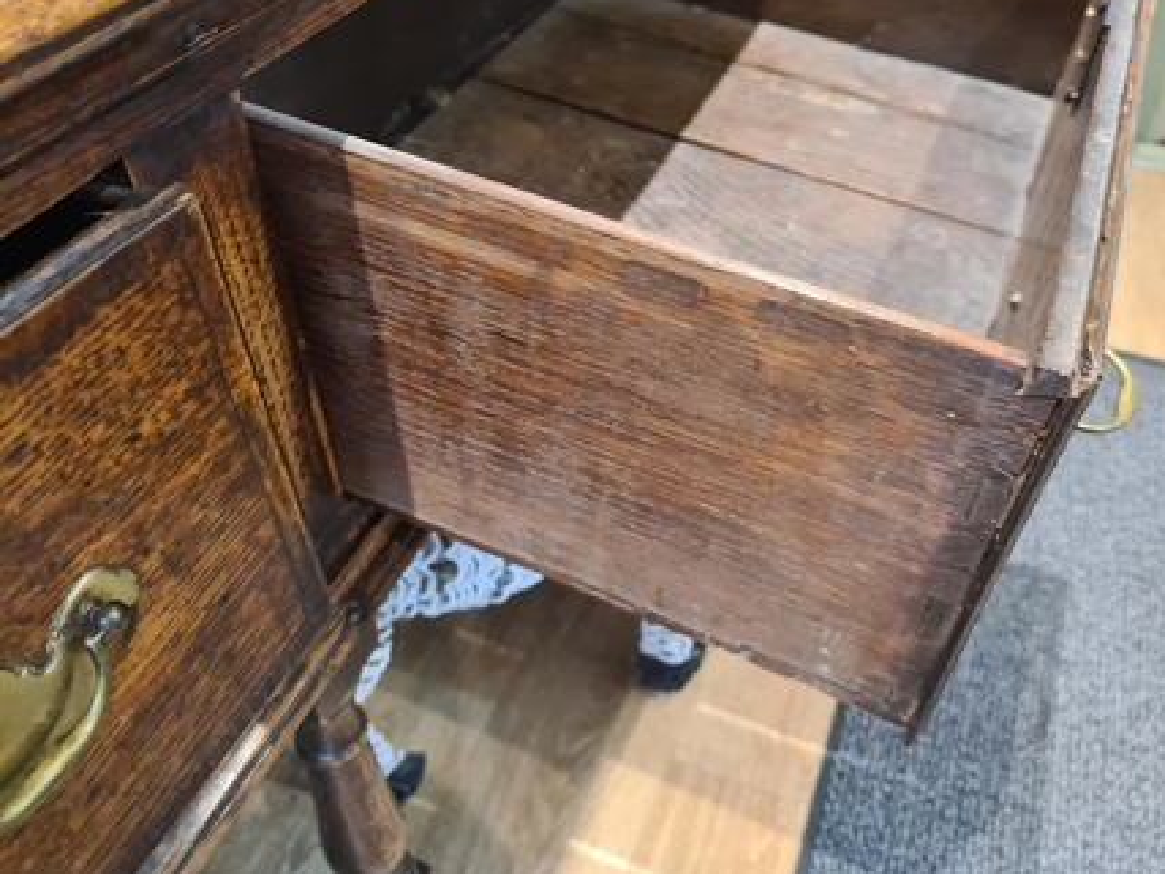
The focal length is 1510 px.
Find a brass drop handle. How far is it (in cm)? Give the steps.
Location: (1120, 401)
Endpoints: (1106, 431), (1122, 358)
Apparent size = √((1122 - 1106)² + (431 - 358)²) = 75 px
Real size ≈ 3.9 cm
Distance = focal length × real size / apparent size = 1510 × 3.9 / 75 = 78.5 cm
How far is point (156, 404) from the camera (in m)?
0.634
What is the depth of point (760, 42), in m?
1.221
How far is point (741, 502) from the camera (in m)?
0.720
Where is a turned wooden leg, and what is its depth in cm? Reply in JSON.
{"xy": [357, 796], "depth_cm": 98.7}
